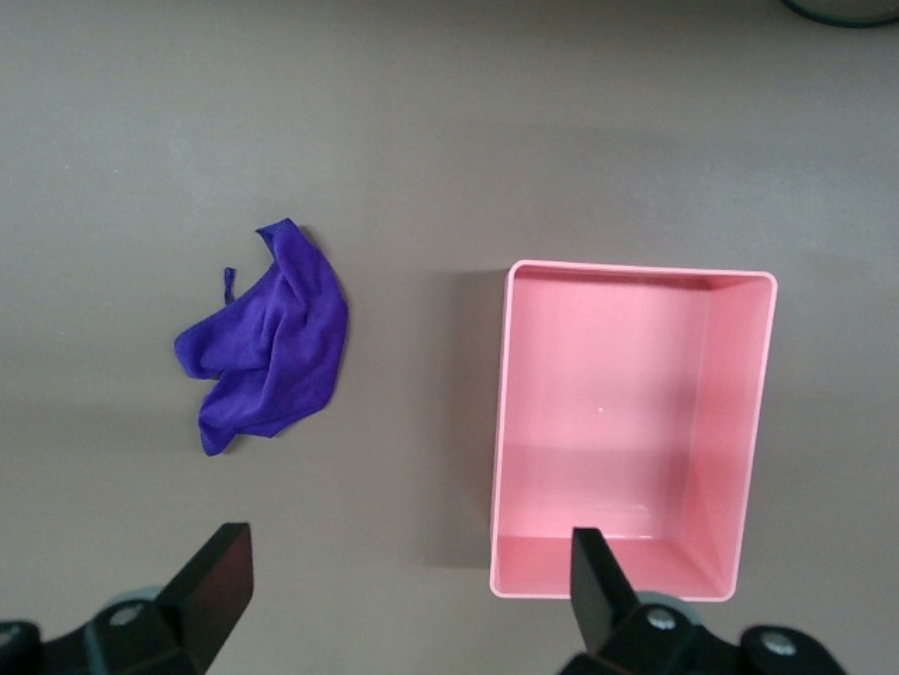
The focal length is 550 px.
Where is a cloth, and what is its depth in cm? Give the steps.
Position in the image: (268, 339)
Edge pixels: (177, 361), (347, 305)
Size in pixels = sqrt((347 - 177)^2 + (361 - 305)^2) = 179 px
True size ≈ 18.0 cm
Depth = focal length * true size / size in pixels = 550 * 18.0 / 179 = 55.3 cm
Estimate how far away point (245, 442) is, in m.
0.59
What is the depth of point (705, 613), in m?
0.63
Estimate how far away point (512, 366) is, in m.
0.58
